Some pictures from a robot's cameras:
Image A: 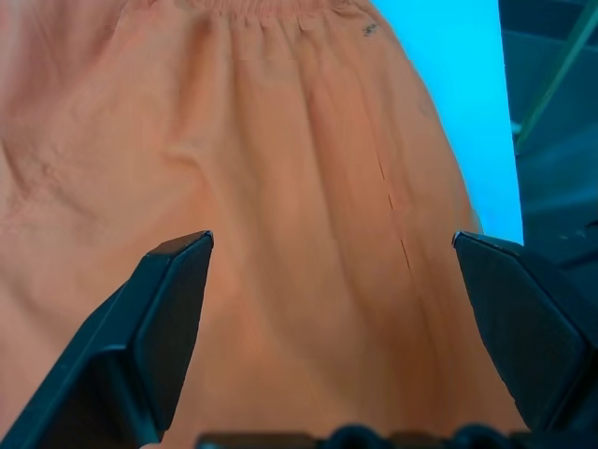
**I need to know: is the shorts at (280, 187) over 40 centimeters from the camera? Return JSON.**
{"value": false}

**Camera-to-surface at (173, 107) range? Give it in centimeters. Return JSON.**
{"value_cm": 19.2}

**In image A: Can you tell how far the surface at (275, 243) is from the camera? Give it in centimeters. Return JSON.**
{"value_cm": 15.3}

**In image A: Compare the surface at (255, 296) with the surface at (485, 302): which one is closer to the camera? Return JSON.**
{"value": "surface at (485, 302)"}

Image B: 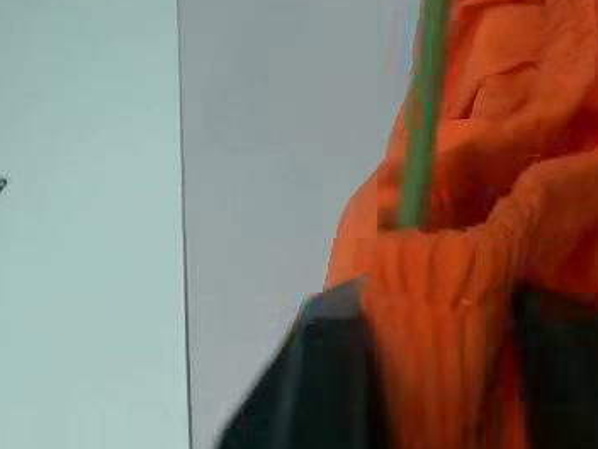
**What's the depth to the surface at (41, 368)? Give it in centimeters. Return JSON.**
{"value_cm": 39.2}

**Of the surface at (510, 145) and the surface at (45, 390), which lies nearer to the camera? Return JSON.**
{"value": "surface at (510, 145)"}

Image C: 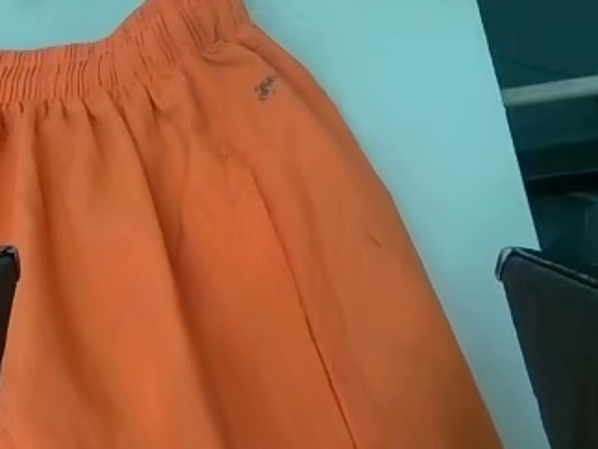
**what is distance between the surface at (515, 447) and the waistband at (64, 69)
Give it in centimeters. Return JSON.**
{"value_cm": 20.4}

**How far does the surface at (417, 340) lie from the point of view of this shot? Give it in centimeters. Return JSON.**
{"value_cm": 19.3}

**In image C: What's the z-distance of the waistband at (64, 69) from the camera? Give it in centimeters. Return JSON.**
{"value_cm": 27.7}

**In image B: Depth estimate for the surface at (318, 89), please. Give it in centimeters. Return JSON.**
{"value_cm": 35.8}

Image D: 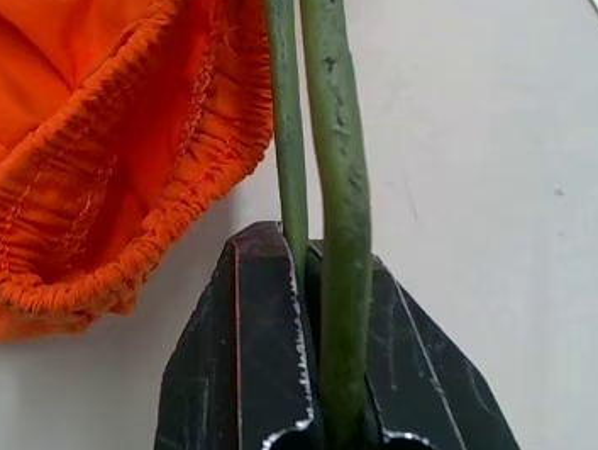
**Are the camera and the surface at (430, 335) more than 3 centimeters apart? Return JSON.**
{"value": true}

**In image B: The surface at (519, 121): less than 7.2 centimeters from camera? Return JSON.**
{"value": false}

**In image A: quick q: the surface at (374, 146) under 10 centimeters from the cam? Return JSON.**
{"value": false}

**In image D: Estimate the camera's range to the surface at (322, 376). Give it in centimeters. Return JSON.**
{"value_cm": 6.5}

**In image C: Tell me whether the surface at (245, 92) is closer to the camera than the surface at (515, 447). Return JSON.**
{"value": false}

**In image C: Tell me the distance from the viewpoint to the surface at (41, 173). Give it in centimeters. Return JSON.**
{"value_cm": 24.4}

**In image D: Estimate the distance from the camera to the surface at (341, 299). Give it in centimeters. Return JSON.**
{"value_cm": 6.4}

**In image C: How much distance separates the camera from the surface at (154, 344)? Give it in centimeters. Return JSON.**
{"value_cm": 19.8}

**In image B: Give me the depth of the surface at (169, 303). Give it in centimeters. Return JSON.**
{"value_cm": 35.3}

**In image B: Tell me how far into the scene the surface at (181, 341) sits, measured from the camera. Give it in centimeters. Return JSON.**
{"value_cm": 33.7}

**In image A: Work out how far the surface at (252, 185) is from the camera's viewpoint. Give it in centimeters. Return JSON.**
{"value_cm": 16.5}

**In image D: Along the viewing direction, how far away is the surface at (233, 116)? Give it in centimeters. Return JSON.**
{"value_cm": 10.7}

